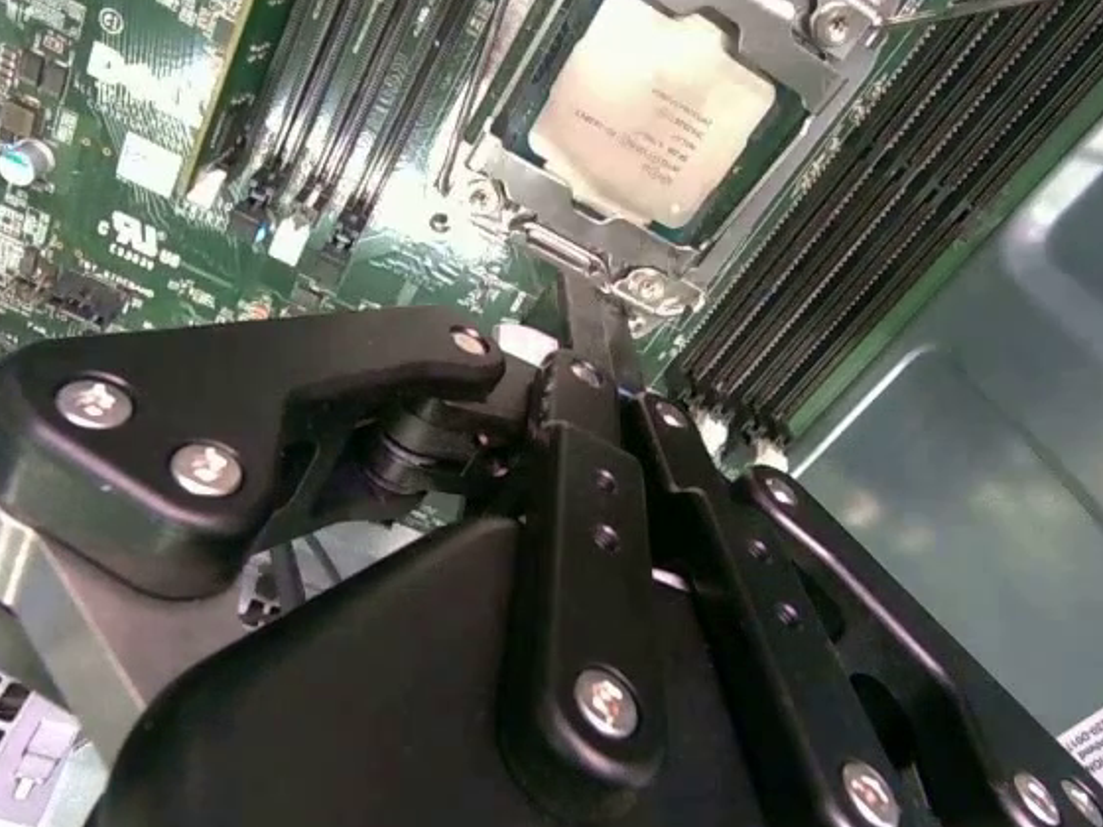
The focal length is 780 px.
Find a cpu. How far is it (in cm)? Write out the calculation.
Position in the image: (654, 111)
Opposite edges: (591, 204), (708, 22)
Size in pixels = √((708 − 591)² + (204 − 22)²) = 216 px
Actual size ≈ 4.5 cm
Distance = focal length × actual size ÷ size in pixels = 780 × 4.5 ÷ 216 = 16.2 cm
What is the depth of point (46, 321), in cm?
20.7
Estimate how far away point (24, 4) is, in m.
0.165
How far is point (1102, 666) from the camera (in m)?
0.129
